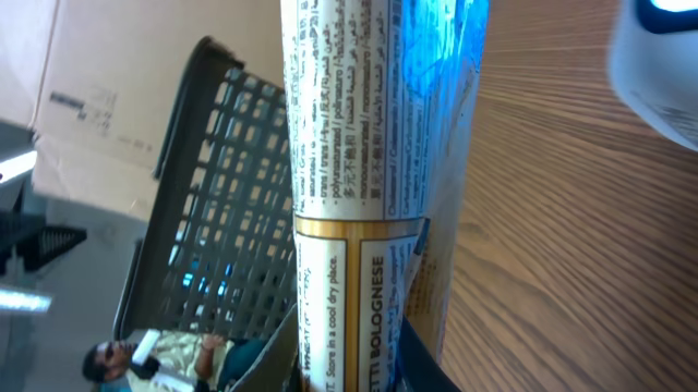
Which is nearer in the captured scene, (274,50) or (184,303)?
(184,303)

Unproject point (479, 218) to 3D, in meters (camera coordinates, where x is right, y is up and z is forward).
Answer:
(0.101, -0.018, 0.268)

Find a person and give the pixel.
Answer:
(142,354)

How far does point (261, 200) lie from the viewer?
1.493ft

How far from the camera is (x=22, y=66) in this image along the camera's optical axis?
2.785 feet

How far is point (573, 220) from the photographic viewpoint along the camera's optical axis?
0.191 m

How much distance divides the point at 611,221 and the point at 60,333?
4.269m

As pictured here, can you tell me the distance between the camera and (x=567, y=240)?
0.190 meters

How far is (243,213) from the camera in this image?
17.85 inches

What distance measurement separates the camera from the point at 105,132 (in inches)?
36.59

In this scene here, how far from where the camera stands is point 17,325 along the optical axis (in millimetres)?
3136

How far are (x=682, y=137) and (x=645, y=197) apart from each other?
0.038 meters

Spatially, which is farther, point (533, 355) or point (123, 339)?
point (123, 339)

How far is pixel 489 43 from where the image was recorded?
13.41 inches

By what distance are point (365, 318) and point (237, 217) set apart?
417 millimetres

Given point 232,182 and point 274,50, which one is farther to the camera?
point 274,50

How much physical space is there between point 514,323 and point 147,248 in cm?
41.4

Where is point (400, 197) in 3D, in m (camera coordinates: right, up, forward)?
(0.010, -0.001, 0.063)
